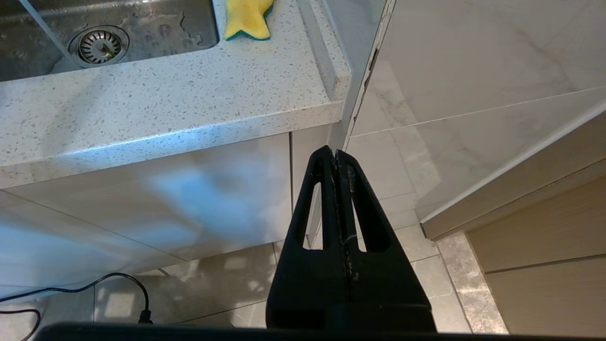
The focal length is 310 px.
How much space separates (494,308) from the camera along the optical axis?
101.0cm

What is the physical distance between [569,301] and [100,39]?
1277mm

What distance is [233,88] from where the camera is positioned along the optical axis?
30.3 centimetres

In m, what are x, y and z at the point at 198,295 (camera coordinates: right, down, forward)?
(-0.340, 0.393, 0.958)

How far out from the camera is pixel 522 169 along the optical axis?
633mm

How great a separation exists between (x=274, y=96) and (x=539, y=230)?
2.737 feet

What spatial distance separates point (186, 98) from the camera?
0.297 metres

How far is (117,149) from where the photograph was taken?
28.1cm

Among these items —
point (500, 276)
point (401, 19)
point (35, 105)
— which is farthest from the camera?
point (500, 276)

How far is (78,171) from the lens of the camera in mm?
294

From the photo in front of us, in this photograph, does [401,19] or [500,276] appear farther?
[500,276]

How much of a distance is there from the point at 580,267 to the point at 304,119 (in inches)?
33.29

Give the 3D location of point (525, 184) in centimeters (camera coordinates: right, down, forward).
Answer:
(48.2, 2.5, 64.8)

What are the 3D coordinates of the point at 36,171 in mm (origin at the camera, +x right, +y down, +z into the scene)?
(-252, -1, 279)

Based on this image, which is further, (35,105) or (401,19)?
(35,105)

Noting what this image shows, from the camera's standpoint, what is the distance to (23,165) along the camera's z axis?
0.268 meters

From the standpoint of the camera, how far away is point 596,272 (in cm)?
70.0

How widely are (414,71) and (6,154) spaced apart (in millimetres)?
370

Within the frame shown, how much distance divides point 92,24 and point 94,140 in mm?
482

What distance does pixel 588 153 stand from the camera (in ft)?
1.697

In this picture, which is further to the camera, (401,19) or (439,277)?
(439,277)

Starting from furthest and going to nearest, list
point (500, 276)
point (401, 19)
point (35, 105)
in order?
point (500, 276) → point (35, 105) → point (401, 19)

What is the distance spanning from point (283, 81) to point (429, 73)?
0.139 meters
